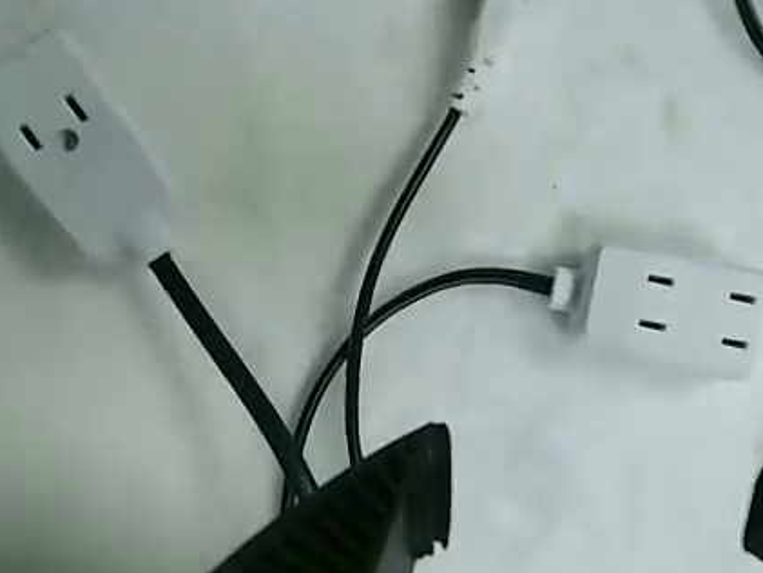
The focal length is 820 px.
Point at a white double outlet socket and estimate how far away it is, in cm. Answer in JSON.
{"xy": [671, 312], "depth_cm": 20.7}
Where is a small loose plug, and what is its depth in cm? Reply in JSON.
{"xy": [501, 6], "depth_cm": 20.4}
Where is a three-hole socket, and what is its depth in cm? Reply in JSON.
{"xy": [64, 142], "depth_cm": 19.4}
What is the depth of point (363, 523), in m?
0.108
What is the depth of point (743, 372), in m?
0.208
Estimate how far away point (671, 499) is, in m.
0.227
